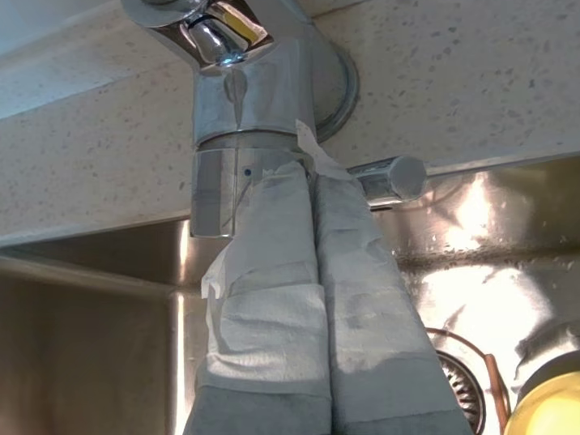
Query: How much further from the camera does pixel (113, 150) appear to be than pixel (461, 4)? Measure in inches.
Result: about 2.9 inches
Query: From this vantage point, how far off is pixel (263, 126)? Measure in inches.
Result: about 7.1 inches
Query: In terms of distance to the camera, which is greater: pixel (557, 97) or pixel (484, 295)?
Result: pixel (484, 295)
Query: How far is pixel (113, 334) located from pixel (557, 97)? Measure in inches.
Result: about 15.2 inches
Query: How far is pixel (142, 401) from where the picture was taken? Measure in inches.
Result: about 18.7 inches
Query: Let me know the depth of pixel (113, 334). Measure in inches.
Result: about 17.8 inches
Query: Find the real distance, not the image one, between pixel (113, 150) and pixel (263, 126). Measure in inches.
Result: about 6.3 inches
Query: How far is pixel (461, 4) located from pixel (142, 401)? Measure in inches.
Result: about 16.4 inches
